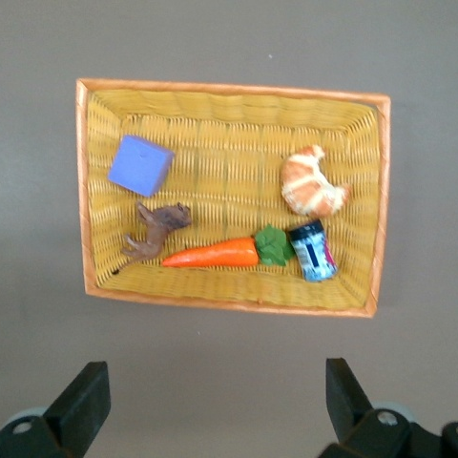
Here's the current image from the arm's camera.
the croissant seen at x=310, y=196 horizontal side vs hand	Right.
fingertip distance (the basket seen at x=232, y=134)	41cm.
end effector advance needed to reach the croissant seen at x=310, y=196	33cm.
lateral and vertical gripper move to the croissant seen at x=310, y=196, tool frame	Right: 10cm, up: 7cm.
